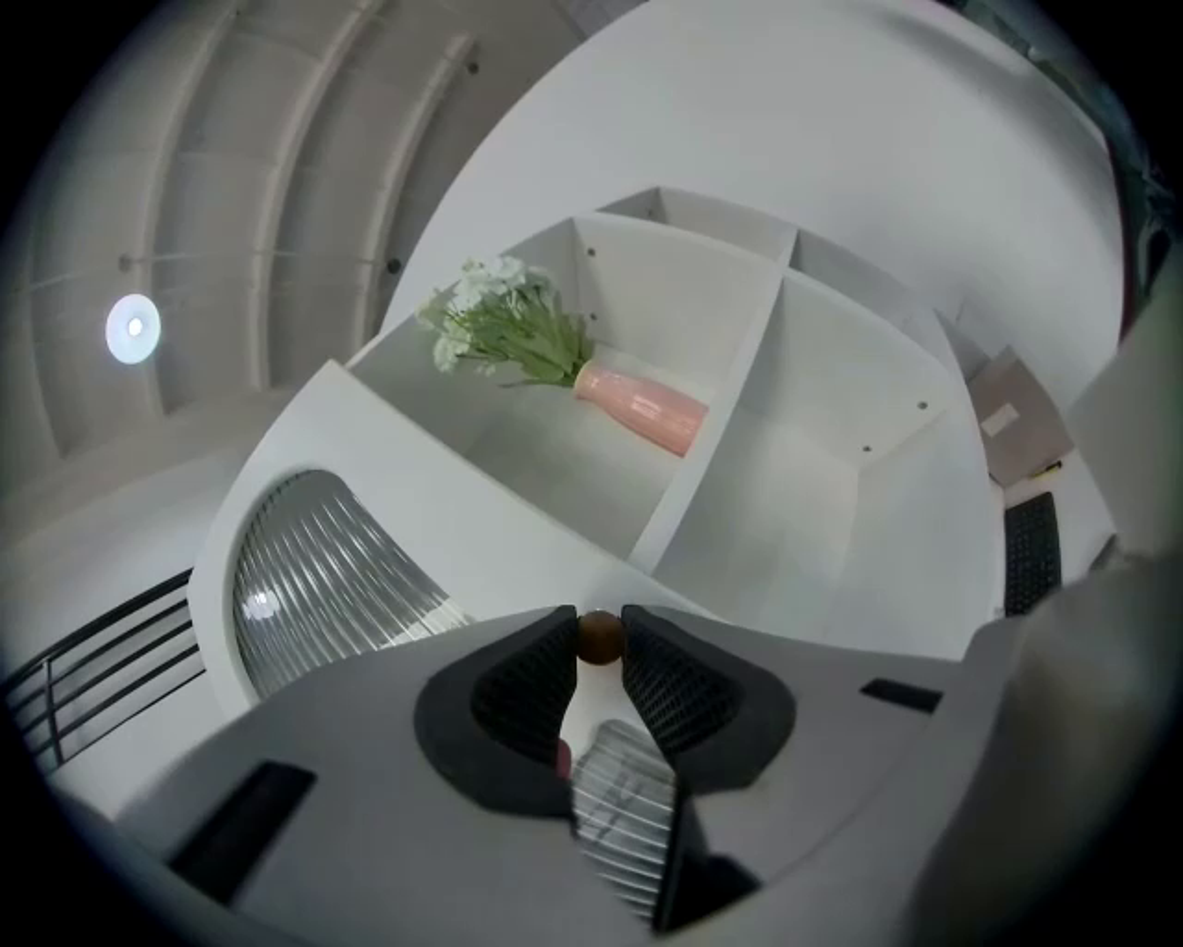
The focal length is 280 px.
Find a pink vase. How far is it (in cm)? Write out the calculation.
Pixel: (638, 407)
Endpoints: (626, 426), (650, 380)
Size in the image = √((650 - 626)² + (426 - 380)²) = 52 px
True size ≈ 5.0 cm
Depth = focal length × true size / size in the image = 280 × 5.0 / 52 = 26.9 cm
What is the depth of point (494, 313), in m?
0.230
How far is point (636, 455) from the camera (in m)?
0.427
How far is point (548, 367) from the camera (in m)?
0.260
